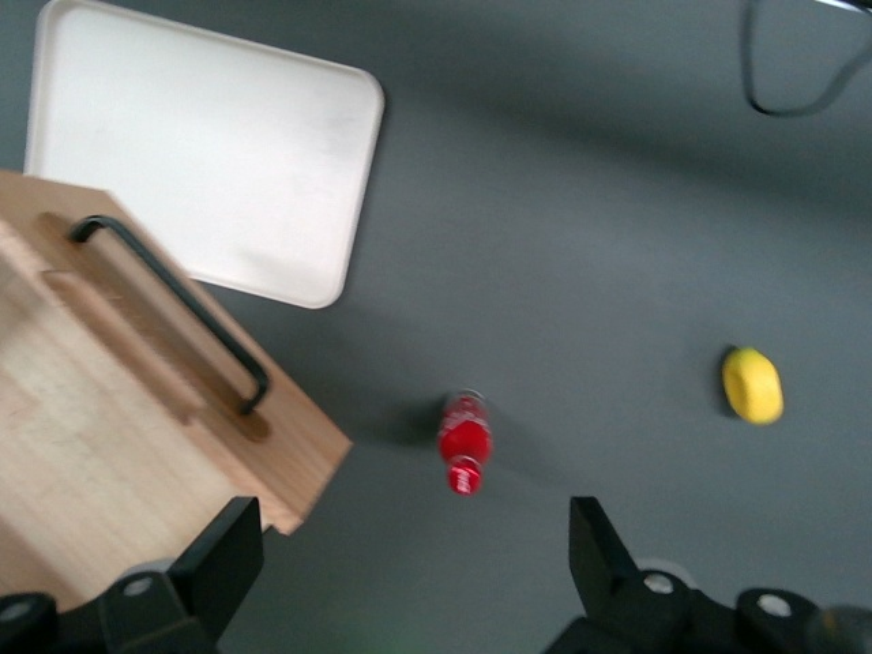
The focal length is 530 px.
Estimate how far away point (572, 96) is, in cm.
56.8
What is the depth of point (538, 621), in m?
0.68
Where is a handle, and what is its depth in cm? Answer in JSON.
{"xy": [79, 232], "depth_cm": 34.0}
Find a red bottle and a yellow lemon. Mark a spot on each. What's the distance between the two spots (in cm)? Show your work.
Red bottle: at (465, 432), depth: about 51.3 cm
Yellow lemon: at (752, 384), depth: about 56.7 cm
Gap across the image: about 31.8 cm
Depth gap = 56.7 - 51.3 = 5.4 cm
Total distance = sqrt(gap across the image^2 + depth gap^2) = sqrt(31.8^2 + 5.4^2) = 32.3 cm
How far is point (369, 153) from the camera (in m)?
0.58
